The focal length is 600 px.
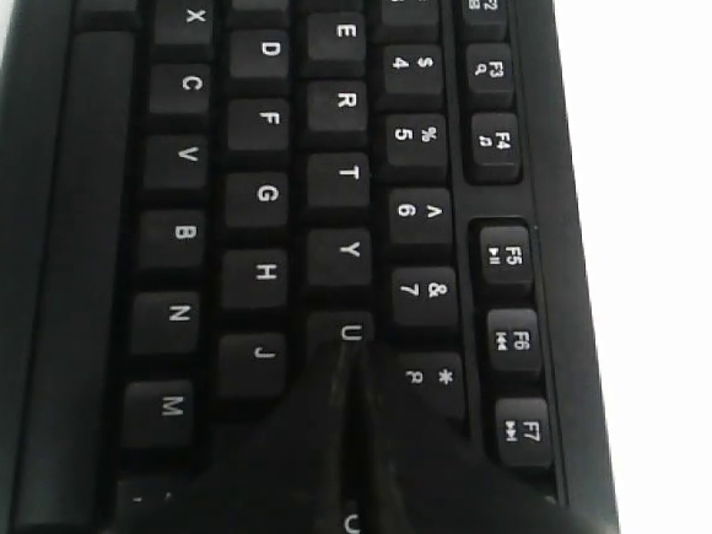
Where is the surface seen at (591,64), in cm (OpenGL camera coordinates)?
(6.7, 5.8, -17.4)

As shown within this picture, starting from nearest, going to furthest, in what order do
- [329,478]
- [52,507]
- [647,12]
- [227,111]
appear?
[329,478], [52,507], [227,111], [647,12]

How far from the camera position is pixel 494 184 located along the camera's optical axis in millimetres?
143

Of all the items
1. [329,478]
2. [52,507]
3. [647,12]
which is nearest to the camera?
[329,478]

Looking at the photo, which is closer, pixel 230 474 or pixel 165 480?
pixel 230 474

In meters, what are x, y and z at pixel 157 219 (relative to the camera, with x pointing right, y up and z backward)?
(-0.045, 0.011, -0.137)

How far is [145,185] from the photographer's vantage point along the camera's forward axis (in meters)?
0.14

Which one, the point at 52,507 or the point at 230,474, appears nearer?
the point at 230,474

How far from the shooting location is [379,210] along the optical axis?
0.14 m

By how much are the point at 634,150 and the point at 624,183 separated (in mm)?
10

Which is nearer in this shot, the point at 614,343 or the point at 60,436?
the point at 60,436

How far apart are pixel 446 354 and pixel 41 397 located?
0.09 m

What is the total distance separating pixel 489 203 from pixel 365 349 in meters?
0.05

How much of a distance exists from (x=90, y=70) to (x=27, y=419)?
0.08m

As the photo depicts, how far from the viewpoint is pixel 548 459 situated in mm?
127

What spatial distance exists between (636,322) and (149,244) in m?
0.12

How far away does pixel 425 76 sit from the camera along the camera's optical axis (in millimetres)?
146

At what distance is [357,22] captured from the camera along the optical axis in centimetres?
15.0

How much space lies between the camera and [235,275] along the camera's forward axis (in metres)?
0.13

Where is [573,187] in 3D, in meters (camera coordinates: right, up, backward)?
(0.052, 0.019, -0.144)

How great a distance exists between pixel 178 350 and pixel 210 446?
21 millimetres

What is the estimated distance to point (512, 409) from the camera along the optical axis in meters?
0.13

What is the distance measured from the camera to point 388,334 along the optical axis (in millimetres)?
133
